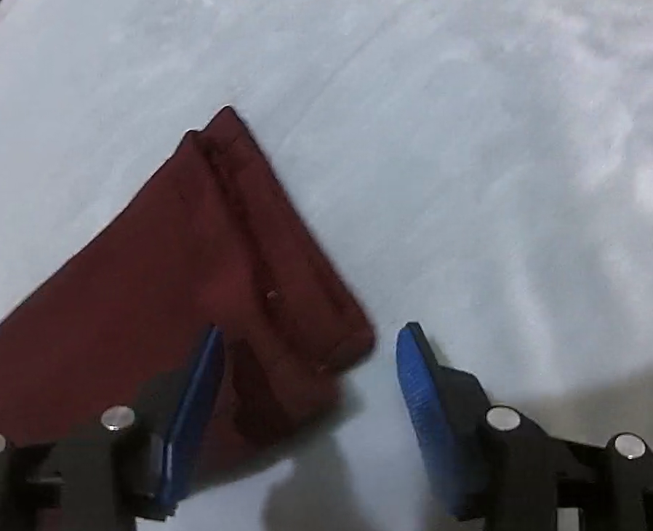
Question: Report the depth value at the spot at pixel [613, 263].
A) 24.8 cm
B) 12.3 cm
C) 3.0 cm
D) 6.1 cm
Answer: B)

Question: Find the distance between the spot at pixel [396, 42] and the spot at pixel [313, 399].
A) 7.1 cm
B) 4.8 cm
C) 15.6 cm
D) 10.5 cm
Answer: C)

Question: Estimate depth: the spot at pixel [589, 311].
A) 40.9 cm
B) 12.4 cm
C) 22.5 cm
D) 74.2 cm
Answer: B)

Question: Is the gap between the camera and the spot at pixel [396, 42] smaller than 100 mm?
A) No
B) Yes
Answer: A)

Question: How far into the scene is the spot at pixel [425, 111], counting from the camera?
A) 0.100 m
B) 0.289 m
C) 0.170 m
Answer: C)

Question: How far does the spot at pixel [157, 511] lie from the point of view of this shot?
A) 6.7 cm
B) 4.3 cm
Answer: A)

